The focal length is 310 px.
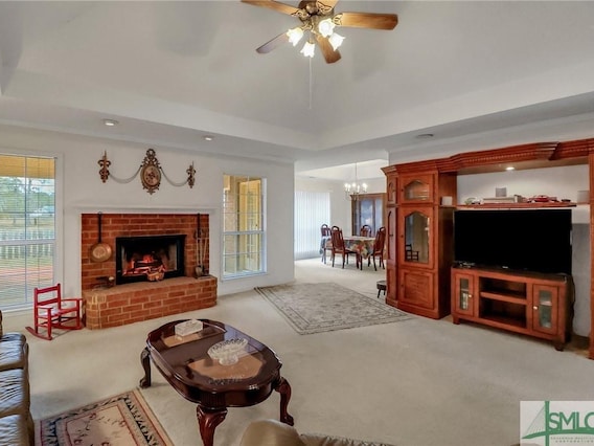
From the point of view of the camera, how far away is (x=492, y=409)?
2.19 m

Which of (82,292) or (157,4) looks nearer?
(157,4)

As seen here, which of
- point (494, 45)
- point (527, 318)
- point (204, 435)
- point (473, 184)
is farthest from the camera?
point (473, 184)

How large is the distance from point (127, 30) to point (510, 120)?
13.0 ft

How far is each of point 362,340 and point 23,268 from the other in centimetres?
401

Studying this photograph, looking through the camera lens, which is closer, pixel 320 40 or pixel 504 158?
pixel 320 40

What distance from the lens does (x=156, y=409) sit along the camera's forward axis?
2.14 meters

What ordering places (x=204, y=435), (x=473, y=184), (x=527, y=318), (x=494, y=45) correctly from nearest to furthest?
(x=204, y=435)
(x=494, y=45)
(x=527, y=318)
(x=473, y=184)

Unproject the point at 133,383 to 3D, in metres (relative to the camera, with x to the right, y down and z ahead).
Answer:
(-1.32, 1.29, 2.47)

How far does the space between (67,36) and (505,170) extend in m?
4.81

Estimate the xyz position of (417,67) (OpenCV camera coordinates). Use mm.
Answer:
(1209, -1556, 3117)

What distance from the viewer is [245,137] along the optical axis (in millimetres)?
4198

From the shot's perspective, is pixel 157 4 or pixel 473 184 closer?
pixel 157 4

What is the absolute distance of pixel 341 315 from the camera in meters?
4.18

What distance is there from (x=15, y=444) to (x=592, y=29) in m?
4.33

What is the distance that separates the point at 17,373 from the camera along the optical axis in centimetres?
184

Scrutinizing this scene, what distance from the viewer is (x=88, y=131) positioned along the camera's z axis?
379 cm

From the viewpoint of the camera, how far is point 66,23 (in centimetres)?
242

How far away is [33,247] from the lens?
365 centimetres

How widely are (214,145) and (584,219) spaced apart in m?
4.62

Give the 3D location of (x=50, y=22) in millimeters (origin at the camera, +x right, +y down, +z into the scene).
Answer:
(-1918, -1558, 2380)

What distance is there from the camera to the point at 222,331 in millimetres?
2505

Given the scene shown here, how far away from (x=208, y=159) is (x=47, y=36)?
2598 mm
